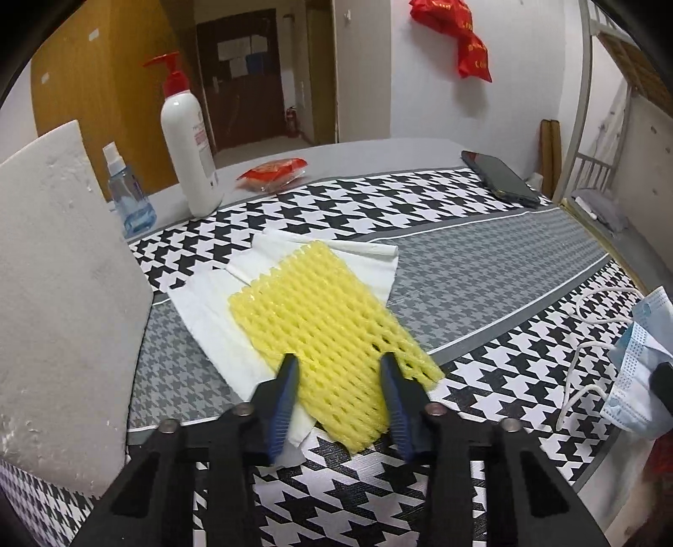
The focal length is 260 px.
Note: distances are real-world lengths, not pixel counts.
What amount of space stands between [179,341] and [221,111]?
3781mm

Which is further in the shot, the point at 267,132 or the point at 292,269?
the point at 267,132

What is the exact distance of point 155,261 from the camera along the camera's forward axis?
214 mm

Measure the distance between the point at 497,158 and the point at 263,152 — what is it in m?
3.013

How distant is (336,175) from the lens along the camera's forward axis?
303 millimetres

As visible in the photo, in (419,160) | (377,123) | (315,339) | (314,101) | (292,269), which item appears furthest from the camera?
(314,101)

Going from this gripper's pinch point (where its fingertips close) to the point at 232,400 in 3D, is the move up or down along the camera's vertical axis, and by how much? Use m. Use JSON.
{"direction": "down", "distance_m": 0.025}

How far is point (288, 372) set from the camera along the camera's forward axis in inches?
4.18

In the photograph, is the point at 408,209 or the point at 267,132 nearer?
the point at 408,209

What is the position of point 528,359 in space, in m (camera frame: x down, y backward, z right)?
(0.043, -0.131, 0.123)

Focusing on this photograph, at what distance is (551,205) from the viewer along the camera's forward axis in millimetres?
271

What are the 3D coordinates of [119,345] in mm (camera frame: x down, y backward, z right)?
(34, -121, -143)

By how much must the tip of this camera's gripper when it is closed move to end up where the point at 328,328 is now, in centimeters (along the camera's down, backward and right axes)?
(-1.6, -0.5, -0.5)

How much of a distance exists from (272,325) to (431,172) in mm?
303

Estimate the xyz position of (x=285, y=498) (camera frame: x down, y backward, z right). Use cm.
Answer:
(9.7, -9.2, -2.5)

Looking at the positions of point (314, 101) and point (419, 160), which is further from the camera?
point (314, 101)

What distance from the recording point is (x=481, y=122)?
113.0 centimetres

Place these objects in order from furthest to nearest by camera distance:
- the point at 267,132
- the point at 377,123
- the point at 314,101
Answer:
the point at 267,132 → the point at 314,101 → the point at 377,123

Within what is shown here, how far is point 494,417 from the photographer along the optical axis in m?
0.111

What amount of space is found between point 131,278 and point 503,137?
6.373ft

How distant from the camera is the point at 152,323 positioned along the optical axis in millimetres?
162

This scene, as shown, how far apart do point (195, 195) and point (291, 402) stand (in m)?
0.245

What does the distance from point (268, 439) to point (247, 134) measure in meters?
3.901

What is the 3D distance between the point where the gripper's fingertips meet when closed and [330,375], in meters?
0.010

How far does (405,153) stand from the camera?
0.364 meters

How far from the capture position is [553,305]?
15.6 cm

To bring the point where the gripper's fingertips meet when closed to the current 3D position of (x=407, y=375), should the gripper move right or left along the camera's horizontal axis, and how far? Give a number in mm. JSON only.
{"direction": "right", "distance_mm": 34}
